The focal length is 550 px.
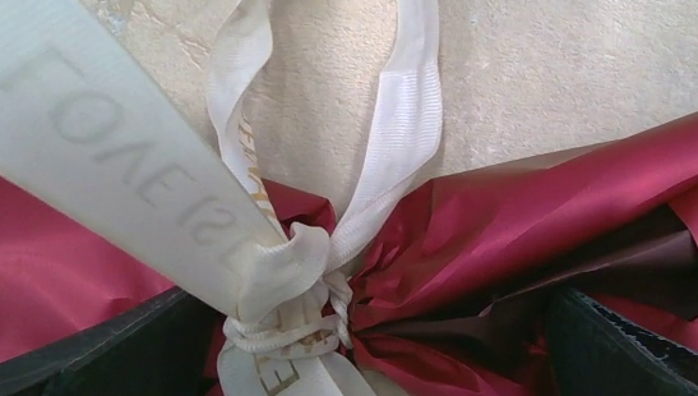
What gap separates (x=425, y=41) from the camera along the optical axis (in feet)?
0.565

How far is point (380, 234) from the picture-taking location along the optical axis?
15.3cm

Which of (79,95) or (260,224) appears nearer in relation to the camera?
(79,95)

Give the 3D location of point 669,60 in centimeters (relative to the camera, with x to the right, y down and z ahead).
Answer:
(10.2, -4.4, 16.5)

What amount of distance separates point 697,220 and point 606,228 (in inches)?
0.70

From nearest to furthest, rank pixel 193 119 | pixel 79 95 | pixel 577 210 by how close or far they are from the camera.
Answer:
pixel 79 95, pixel 577 210, pixel 193 119

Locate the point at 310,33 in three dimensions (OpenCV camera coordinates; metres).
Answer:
(-0.013, -0.056, 0.192)

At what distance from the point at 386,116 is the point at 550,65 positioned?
0.191ft

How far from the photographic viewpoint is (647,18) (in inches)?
6.59

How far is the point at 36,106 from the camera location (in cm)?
8.5

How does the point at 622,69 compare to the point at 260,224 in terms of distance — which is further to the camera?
the point at 622,69

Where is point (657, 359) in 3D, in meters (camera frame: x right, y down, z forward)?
(0.051, 0.027, 0.086)

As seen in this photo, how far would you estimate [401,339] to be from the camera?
0.135 meters

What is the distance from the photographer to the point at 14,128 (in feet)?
0.277

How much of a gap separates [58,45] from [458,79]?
0.125 meters

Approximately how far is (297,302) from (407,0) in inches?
3.98

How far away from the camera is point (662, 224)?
0.109 metres

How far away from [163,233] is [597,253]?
8.9 centimetres

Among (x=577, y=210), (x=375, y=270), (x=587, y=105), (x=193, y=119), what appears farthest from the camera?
(x=193, y=119)

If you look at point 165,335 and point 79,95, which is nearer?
point 79,95

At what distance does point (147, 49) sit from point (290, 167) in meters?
0.069

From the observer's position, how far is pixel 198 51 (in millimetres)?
201

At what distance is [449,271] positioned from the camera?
0.124 metres
